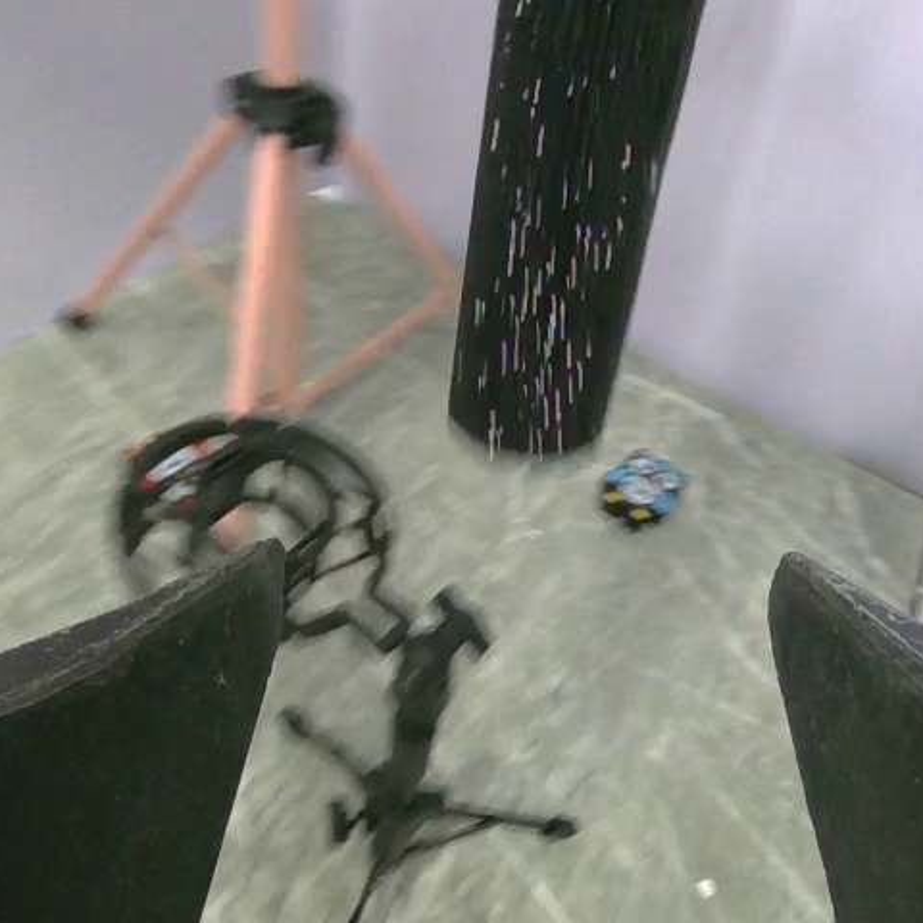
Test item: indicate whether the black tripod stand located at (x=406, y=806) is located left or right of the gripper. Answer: left
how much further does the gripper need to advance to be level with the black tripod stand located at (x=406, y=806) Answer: 38 millimetres
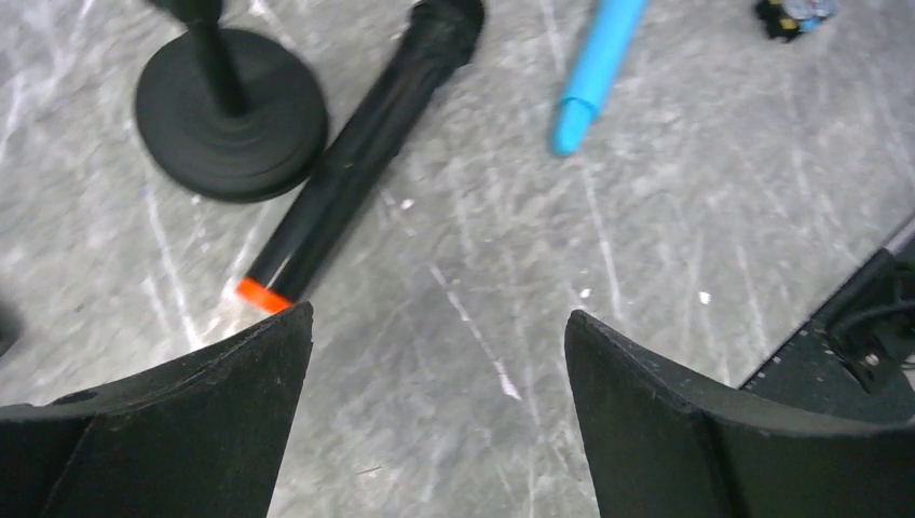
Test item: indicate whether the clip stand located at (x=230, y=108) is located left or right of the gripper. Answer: left
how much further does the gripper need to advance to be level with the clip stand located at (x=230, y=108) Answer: 152 millimetres
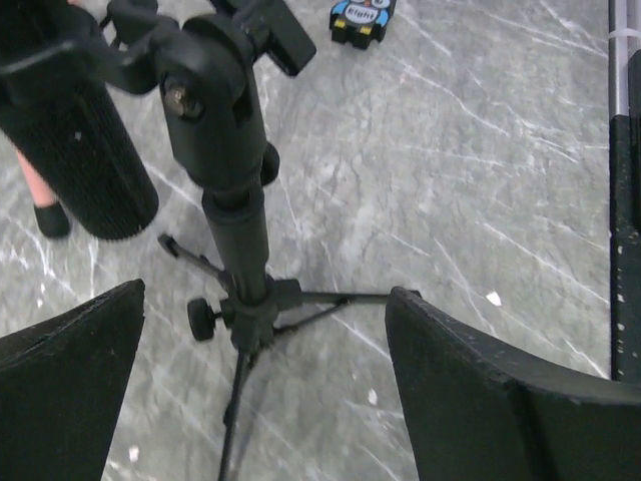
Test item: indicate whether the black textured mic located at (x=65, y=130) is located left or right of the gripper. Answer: left
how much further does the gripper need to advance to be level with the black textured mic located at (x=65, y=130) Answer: 39 millimetres
